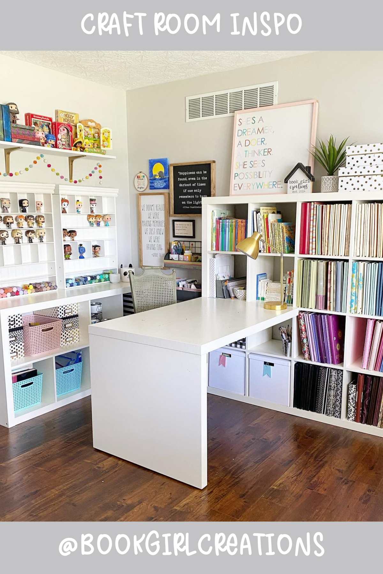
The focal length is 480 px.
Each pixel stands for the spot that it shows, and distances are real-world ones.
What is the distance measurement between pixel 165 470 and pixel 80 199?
2.55m

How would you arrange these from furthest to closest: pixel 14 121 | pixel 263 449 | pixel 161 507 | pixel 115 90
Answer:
pixel 115 90
pixel 14 121
pixel 263 449
pixel 161 507

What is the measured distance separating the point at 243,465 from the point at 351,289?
131 cm

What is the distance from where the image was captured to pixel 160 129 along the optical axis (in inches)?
176

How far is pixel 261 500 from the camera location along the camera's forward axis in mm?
2400

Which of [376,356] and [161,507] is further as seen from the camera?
[376,356]

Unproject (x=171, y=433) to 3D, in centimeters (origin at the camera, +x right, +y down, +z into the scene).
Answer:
(-11, 79, 258)

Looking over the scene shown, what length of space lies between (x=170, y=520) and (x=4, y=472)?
1.06 m

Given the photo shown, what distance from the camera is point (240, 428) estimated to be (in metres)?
3.25

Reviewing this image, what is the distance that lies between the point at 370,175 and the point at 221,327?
1.37 m

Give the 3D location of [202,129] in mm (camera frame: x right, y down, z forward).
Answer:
(99, -1379, 4199)

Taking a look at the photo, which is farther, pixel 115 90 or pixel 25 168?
pixel 115 90

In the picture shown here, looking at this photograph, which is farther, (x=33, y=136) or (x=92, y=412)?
(x=33, y=136)

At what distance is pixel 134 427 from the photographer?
274cm

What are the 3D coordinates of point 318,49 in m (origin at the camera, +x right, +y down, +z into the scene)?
(0.91, -1.70, 3.44)

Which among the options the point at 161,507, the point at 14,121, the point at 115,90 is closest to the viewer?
the point at 161,507

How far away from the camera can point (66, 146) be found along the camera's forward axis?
4.03m

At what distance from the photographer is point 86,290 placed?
397 cm

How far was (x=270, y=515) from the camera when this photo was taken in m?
2.27

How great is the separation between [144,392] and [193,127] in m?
2.57

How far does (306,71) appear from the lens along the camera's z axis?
358 centimetres

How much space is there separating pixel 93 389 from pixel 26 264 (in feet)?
4.73

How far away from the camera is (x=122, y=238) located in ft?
15.7
